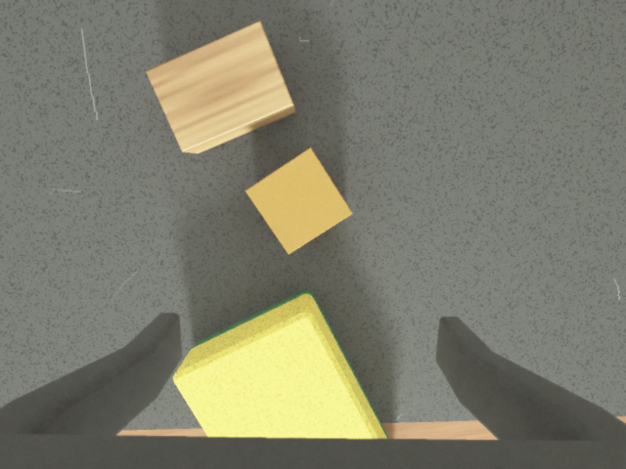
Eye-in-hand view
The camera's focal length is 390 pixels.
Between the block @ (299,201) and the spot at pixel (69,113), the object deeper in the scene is the spot at pixel (69,113).
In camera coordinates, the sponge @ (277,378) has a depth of 17.1 cm.
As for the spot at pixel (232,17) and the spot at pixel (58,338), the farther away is the spot at pixel (58,338).
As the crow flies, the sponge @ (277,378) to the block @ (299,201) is 7.8 cm.
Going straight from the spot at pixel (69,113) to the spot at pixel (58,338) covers 11.3 cm.
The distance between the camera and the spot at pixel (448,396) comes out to 20.8 cm.
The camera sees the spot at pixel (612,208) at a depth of 19.1 cm.
